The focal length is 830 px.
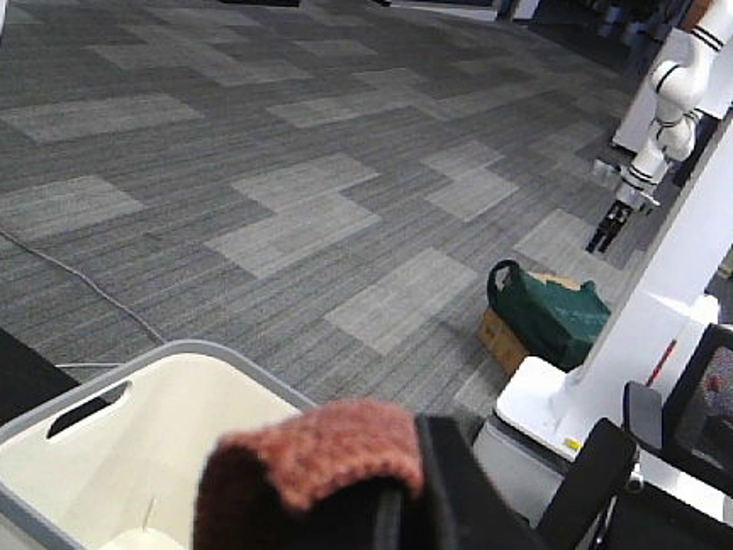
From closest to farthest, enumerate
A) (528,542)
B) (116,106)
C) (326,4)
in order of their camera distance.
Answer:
1. (528,542)
2. (116,106)
3. (326,4)

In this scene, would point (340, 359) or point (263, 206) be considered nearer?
point (340, 359)

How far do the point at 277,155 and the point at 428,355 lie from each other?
137.0cm

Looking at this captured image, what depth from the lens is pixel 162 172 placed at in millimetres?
3139

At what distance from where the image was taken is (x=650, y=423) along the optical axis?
148.2cm

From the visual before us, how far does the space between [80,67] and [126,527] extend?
10.971 feet

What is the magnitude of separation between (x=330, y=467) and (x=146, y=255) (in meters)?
2.619

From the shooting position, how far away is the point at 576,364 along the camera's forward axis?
101.71 inches

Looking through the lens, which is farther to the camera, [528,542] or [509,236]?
[509,236]

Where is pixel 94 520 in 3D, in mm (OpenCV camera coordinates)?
(-228, 206, 724)

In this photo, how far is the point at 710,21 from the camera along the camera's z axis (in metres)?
1.714

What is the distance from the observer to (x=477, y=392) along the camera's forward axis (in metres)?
2.632

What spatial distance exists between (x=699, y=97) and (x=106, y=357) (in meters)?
1.539

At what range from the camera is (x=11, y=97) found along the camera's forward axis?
3.234 meters

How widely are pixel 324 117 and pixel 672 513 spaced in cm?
309.4

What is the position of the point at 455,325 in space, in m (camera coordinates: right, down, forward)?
(0.315, 0.177, 2.949)

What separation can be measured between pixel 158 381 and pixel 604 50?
7458 mm

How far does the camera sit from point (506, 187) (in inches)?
171.81

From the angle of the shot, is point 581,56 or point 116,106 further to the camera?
point 581,56

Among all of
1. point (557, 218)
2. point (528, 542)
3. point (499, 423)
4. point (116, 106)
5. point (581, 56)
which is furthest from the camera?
point (581, 56)

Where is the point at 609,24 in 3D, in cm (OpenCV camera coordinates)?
(218.7, -224.9, 742.4)

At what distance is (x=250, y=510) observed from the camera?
10.1 cm

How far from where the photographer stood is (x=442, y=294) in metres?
3.096
